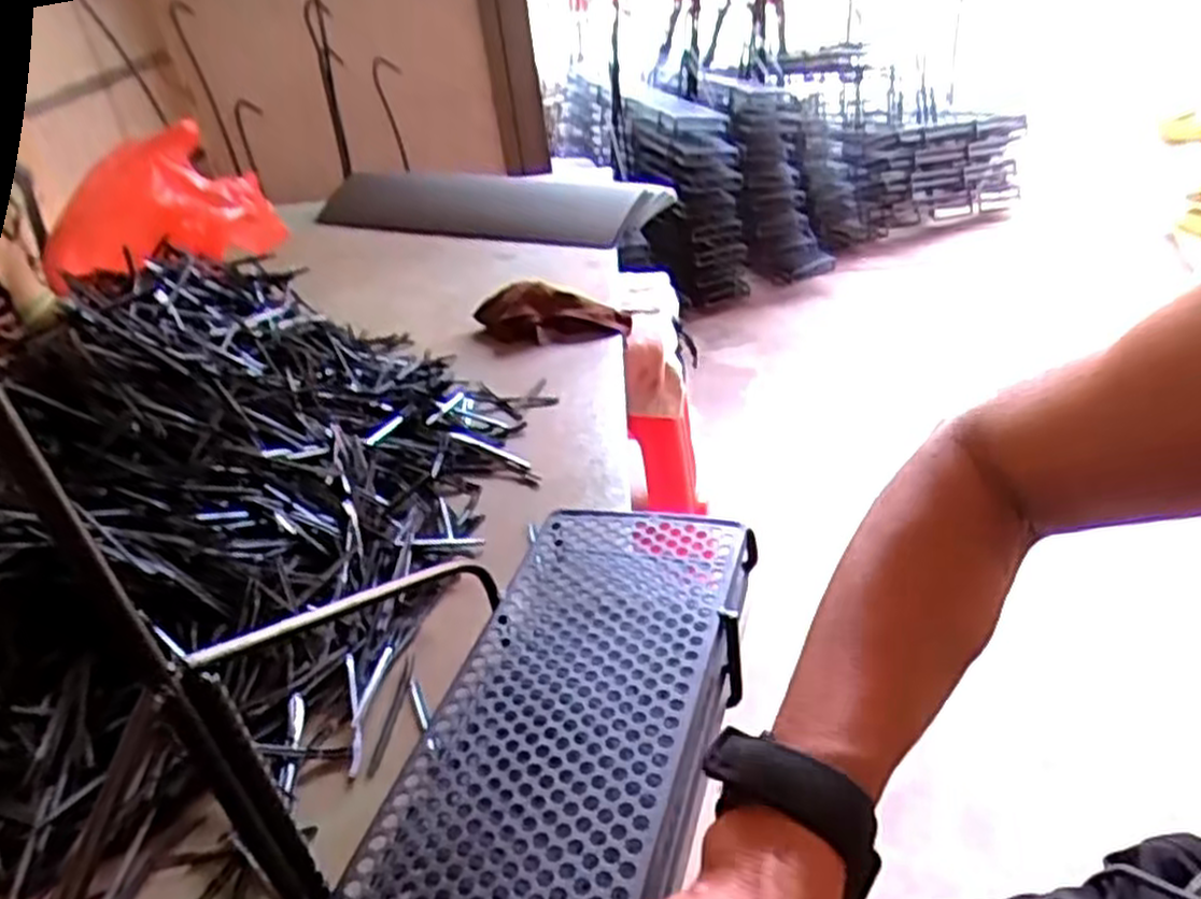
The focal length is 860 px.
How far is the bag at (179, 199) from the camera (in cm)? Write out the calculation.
Endpoints: (44, 269), (285, 223)
Real size: about 34.7 cm
Size in the image = sqrt((285 - 44)^2 + (269 - 223)^2) = 245 px
Distance = focal length * real size / size in the image = 860 * 34.7 / 245 = 121.8 cm
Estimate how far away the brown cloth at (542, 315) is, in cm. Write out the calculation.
Endpoints: (472, 314), (630, 314)
Real size: about 19.0 cm
Size in the image = 630 - 472 = 158 px
Distance = focal length * real size / size in the image = 860 * 19.0 / 158 = 103.4 cm
